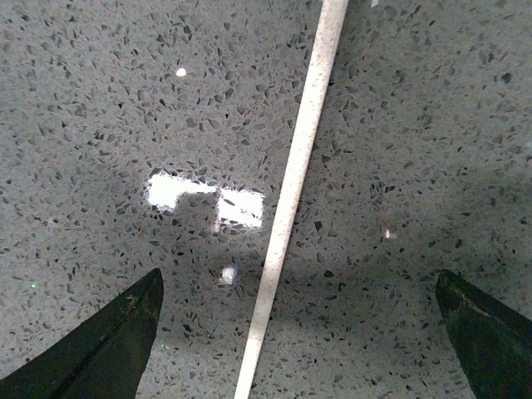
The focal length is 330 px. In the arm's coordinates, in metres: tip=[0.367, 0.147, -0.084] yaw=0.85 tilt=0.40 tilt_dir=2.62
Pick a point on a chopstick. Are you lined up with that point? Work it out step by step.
Chopstick: pixel (291, 199)
Going straight down, the gripper lands at: (292, 267)
Gap right in the picture ≈ -0.001 m
Gap up in the picture ≈ 0.023 m
Picture right, in the arm's axes = (cos(yaw), sin(yaw)) = (cos(0.85), sin(0.85)) = (0.660, 0.751)
Picture up, in the arm's axes = (-sin(yaw), cos(yaw)) = (-0.751, 0.660)
Move = gap right × picture right + gap up × picture up = -0.001 × (0.660, 0.751) + 0.023 × (-0.751, 0.660) = (-0.018, 0.014) m
Target = tip + move = (0.367, 0.147) + (-0.018, 0.014) = (0.349, 0.161) m
Distance to move = √((-0.018)² + 0.014²) = 0.023 m
Lined up (within 0.02 m)? 0.023 ≥ 0.02, so no
